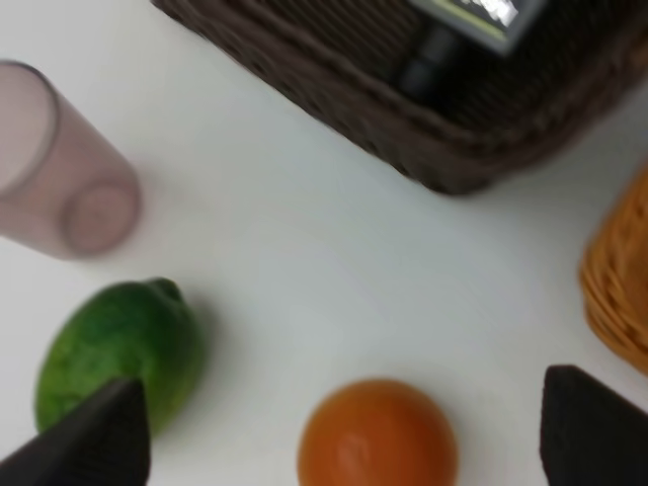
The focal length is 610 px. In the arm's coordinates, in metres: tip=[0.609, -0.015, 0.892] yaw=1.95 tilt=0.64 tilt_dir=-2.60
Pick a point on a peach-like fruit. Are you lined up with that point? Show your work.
Peach-like fruit: at (378, 434)
Where the gripper would land, going straight down: (375, 398)
Error right in the picture ≈ 0.001 m
Error up in the picture ≈ -0.013 m
Picture right, in the arm's axes = (cos(yaw), sin(yaw)) = (cos(1.95), sin(1.95)) = (-0.370, 0.929)
Picture up, in the arm's axes = (-sin(yaw), cos(yaw)) = (-0.929, -0.370)
Move = error right × picture right + error up × picture up = 0.001 × (-0.370, 0.929) + (-0.013) × (-0.929, -0.370) = (0.012, 0.006) m
Goal = tip + move = (0.609, -0.015) + (0.012, 0.006) = (0.621, -0.009) m
Distance to move = √(0.012² + 0.006²) = 0.013 m
Lined up (within 0.02 m)? 0.013 < 0.02, so yes
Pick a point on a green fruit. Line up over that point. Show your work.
Green fruit: at (111, 350)
Where the gripper would land, going straight down: (375, 398)
Error right in the picture ≈ -0.110 m
Error up in the picture ≈ 0.020 m
Picture right, in the arm's axes = (cos(yaw), sin(yaw)) = (cos(1.95), sin(1.95)) = (-0.370, 0.929)
Picture up, in the arm's axes = (-sin(yaw), cos(yaw)) = (-0.929, -0.370)
Move = error right × picture right + error up × picture up = -0.110 × (-0.370, 0.929) + 0.020 × (-0.929, -0.370) = (0.022, -0.110) m
Goal = tip + move = (0.609, -0.015) + (0.022, -0.110) = (0.631, -0.125) m
Distance to move = √(0.022² + (-0.110)²) = 0.112 m
Lined up to begin with (within 0.02 m)? 0.112 ≥ 0.02, so no
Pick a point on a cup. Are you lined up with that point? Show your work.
Cup: at (51, 161)
Where the gripper would land, going straight down: (375, 398)
Error right in the picture ≈ -0.137 m
Error up in the picture ≈ 0.101 m
Picture right, in the arm's axes = (cos(yaw), sin(yaw)) = (cos(1.95), sin(1.95)) = (-0.370, 0.929)
Picture up, in the arm's axes = (-sin(yaw), cos(yaw)) = (-0.929, -0.370)
Move = error right × picture right + error up × picture up = -0.137 × (-0.370, 0.929) + 0.101 × (-0.929, -0.370) = (-0.043, -0.165) m
Goal = tip + move = (0.609, -0.015) + (-0.043, -0.165) = (0.566, -0.180) m
Distance to move = √((-0.043)² + (-0.165)²) = 0.171 m
Lined up (within 0.02 m)? 0.171 ≥ 0.02, so no
